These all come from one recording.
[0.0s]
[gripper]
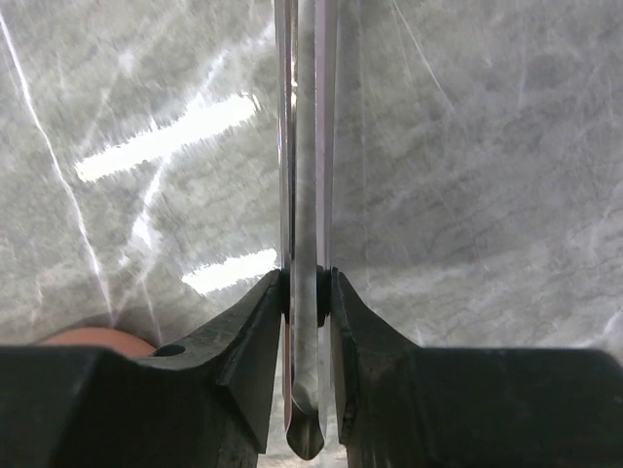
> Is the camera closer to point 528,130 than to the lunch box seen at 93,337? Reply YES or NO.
YES
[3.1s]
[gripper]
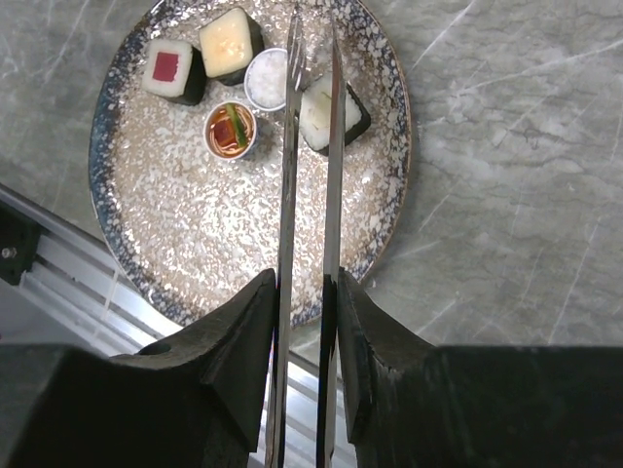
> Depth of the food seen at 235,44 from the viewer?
26.4 centimetres
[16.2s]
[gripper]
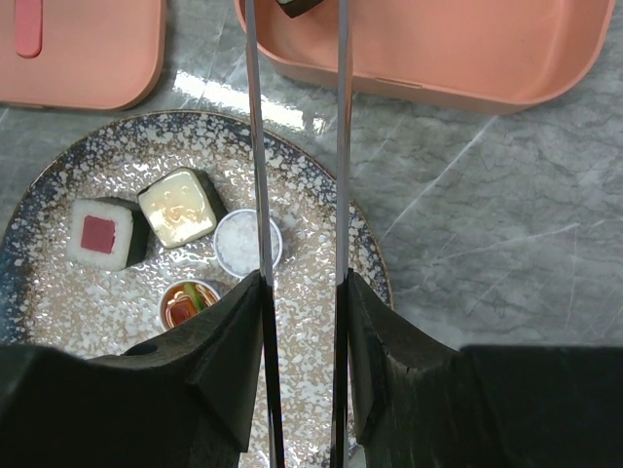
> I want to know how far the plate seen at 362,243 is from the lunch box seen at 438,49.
12.6 centimetres
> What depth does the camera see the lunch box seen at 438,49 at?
23.0 centimetres
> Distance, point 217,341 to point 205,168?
18.4 centimetres
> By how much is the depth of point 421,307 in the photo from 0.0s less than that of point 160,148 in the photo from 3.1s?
15.3 centimetres
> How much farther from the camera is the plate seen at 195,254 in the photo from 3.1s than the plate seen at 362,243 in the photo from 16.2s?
7.7 centimetres
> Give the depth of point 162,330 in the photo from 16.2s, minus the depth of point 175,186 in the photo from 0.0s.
11.3 centimetres
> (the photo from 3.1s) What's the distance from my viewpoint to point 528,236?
23.5 centimetres
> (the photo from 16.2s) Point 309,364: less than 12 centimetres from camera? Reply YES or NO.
NO
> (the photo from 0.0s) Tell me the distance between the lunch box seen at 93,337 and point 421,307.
14.6 centimetres
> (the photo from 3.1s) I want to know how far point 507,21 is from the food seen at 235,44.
17.8 centimetres
